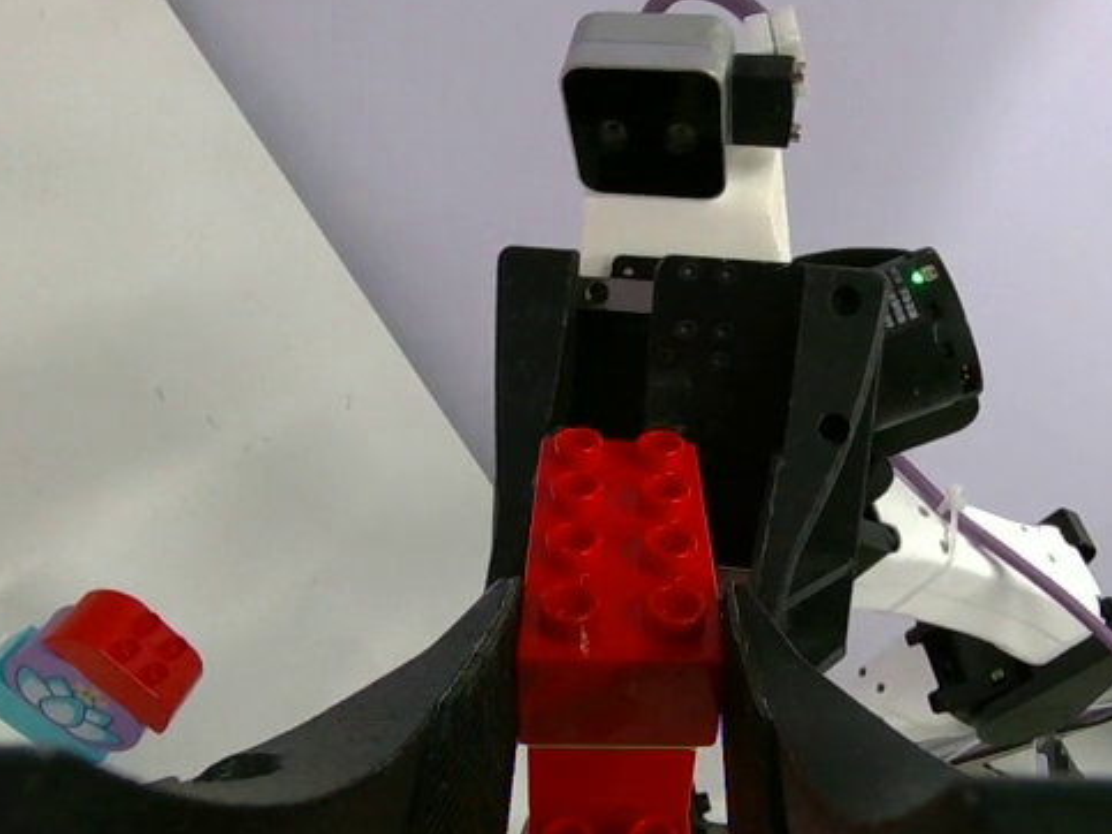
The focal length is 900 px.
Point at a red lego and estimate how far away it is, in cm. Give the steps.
Pixel: (113, 639)
Opposite edges: (74, 609), (183, 697)
Apparent span = √((183 − 74)² + (697 − 609)²) = 140 px
Real span ≈ 5.8 cm
Distance from the camera = focal length × real span ÷ apparent span = 900 × 5.8 ÷ 140 = 37.3 cm
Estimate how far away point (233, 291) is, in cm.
65.7
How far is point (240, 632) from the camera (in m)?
0.532
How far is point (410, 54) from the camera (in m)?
0.752
